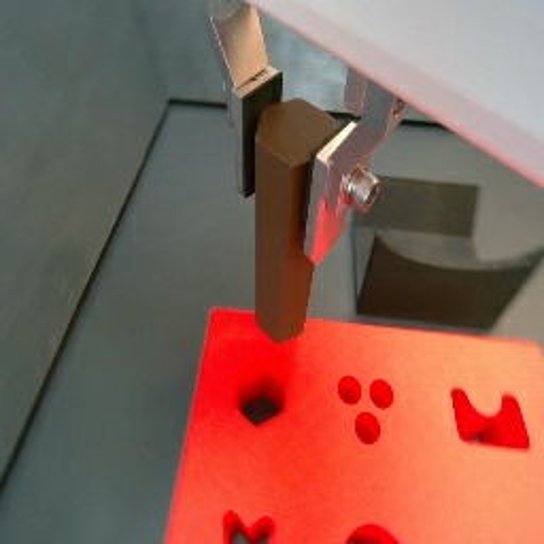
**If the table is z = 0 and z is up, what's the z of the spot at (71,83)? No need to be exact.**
96 millimetres

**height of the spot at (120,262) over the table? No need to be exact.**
0 millimetres

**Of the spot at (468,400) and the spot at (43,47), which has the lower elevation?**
The spot at (468,400)

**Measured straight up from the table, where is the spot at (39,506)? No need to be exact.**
0 millimetres

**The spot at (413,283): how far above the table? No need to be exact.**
38 millimetres

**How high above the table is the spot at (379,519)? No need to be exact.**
49 millimetres

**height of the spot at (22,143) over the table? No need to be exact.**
99 millimetres

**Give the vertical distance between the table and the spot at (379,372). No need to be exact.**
49 millimetres

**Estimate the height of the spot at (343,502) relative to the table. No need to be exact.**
49 millimetres

